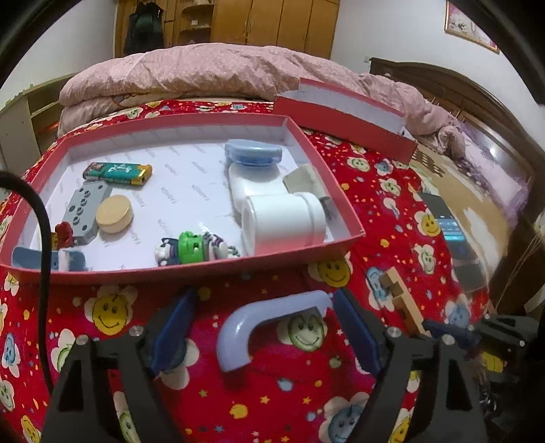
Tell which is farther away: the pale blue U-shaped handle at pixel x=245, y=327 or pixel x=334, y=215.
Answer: pixel x=334, y=215
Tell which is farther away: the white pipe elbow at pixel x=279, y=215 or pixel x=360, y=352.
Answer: white pipe elbow at pixel x=279, y=215
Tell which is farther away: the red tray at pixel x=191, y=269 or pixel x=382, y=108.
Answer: pixel x=382, y=108
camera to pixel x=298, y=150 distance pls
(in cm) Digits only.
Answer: 21
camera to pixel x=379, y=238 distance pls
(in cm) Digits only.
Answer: 17
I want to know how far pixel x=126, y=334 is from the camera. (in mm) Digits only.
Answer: 65
